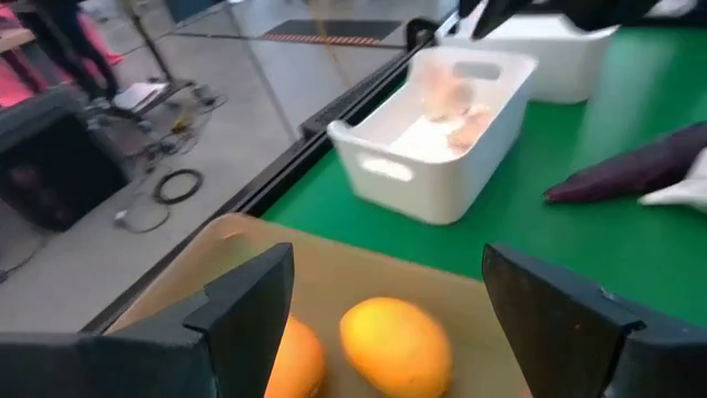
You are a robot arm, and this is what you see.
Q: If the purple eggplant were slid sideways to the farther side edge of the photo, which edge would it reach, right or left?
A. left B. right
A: A
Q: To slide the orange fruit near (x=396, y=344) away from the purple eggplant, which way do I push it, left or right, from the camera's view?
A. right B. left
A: B
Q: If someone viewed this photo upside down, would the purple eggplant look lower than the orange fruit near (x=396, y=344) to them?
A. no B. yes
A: B
